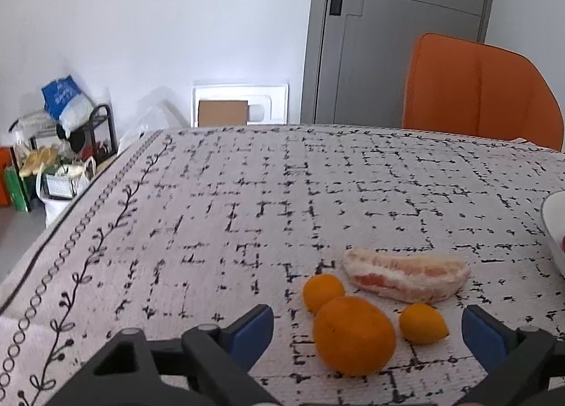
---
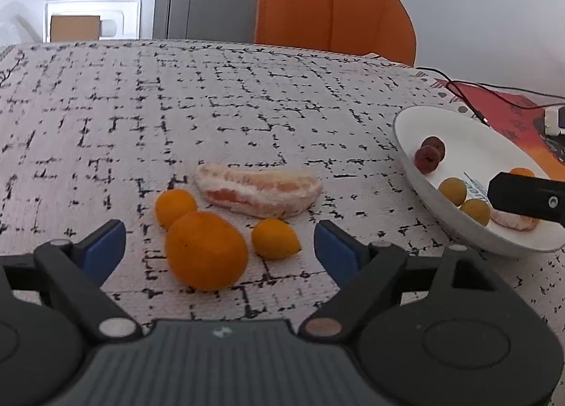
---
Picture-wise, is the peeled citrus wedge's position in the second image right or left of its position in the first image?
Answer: left
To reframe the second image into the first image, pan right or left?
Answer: left
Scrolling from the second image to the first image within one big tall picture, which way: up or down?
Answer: up
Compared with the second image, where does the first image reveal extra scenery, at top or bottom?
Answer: top
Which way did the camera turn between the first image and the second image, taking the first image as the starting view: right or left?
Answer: right
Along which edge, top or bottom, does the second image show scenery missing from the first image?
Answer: bottom
